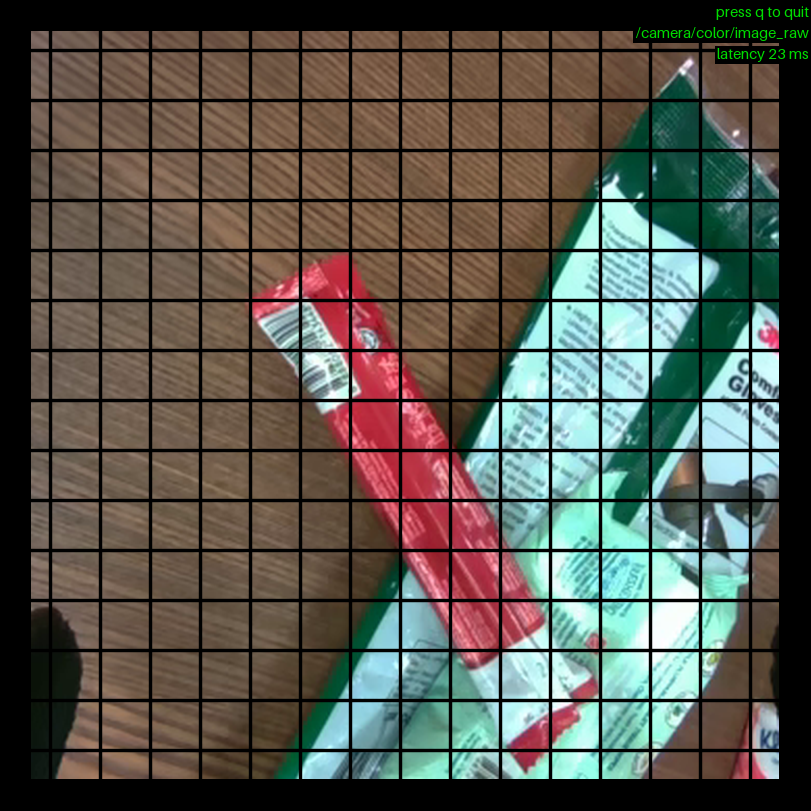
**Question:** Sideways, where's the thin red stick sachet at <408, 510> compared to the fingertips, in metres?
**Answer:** Left by 0.005 meters.

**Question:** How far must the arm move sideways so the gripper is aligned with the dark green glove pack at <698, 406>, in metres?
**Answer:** Right by 0.094 meters.

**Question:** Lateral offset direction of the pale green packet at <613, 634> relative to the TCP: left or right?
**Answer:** Right.

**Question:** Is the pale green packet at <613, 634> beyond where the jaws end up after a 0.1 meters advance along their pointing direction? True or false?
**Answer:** False.

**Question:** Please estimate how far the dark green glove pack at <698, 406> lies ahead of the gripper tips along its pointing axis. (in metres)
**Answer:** 0.139 meters.

